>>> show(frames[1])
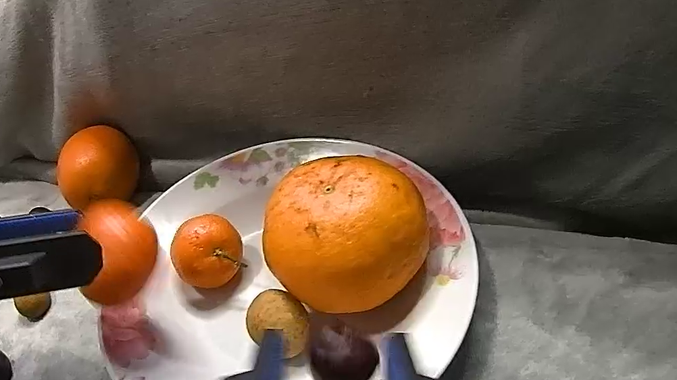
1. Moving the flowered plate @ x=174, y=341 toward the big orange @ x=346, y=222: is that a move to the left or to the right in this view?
Right
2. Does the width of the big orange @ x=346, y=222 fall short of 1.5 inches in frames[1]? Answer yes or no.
No
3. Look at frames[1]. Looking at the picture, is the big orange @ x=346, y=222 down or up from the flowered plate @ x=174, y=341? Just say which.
Up
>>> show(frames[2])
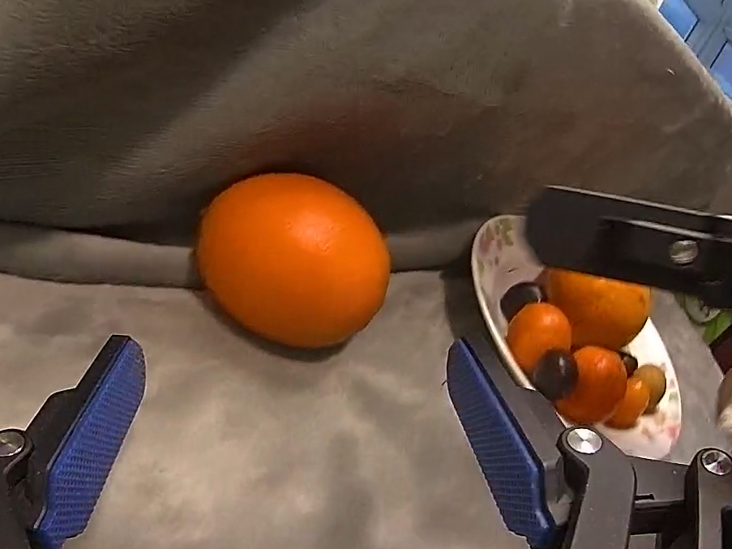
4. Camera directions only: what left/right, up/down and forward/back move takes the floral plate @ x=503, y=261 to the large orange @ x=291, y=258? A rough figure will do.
Left by 5 inches / up by 1 inch / back by 4 inches
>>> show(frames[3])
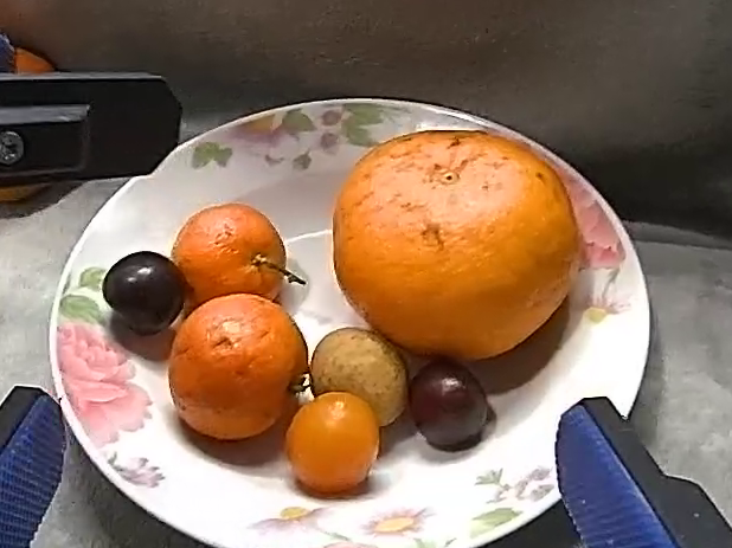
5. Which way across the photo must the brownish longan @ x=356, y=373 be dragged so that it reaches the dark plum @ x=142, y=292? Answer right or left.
Left
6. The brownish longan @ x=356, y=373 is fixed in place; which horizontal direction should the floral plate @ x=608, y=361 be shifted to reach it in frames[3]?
Left
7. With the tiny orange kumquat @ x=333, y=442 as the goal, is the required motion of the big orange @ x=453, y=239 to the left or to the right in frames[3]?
Left
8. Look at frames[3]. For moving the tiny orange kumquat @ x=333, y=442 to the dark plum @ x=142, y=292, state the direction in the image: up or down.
Up
